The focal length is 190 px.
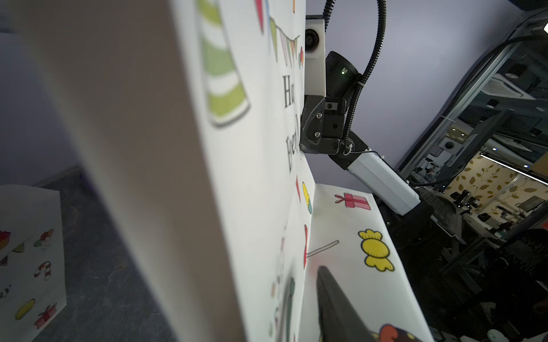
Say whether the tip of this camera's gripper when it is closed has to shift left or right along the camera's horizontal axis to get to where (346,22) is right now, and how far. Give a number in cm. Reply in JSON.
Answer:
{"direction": "right", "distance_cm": 19.8}

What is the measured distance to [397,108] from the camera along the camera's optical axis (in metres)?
0.635

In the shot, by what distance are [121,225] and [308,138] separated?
7.20 inches

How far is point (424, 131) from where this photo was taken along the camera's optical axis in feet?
2.166

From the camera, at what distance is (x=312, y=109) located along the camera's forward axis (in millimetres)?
193

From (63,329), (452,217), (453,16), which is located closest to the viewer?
(63,329)

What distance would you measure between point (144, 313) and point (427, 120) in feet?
3.071

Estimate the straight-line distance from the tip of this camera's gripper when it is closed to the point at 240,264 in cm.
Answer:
4.7

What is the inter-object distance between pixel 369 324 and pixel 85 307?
543 millimetres

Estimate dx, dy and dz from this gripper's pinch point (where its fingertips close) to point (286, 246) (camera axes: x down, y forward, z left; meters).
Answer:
(-0.012, 0.006, -0.005)

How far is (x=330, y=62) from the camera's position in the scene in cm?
26.2

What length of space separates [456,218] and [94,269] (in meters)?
1.189

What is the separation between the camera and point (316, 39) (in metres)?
0.187

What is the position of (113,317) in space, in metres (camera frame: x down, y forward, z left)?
(0.281, 0.385, 0.328)

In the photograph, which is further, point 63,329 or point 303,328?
point 63,329

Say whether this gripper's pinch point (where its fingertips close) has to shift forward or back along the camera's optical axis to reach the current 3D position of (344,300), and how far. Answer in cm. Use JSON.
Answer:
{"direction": "back", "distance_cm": 2.5}

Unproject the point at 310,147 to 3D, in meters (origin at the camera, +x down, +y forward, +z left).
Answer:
(-0.022, 0.211, -0.037)

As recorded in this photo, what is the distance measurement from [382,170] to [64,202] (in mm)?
782

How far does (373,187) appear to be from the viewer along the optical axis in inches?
14.23

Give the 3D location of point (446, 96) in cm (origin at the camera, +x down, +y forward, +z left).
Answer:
(-21.6, 61.2, -54.3)

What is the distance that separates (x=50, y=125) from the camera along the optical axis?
0.506m

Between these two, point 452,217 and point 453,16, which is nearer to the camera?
point 453,16

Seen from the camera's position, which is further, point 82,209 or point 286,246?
point 82,209

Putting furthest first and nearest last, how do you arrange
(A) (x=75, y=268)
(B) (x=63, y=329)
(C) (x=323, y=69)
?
1. (A) (x=75, y=268)
2. (B) (x=63, y=329)
3. (C) (x=323, y=69)

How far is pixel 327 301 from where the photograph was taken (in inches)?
2.86

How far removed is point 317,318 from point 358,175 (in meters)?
0.284

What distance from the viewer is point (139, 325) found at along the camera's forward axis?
39.3 cm
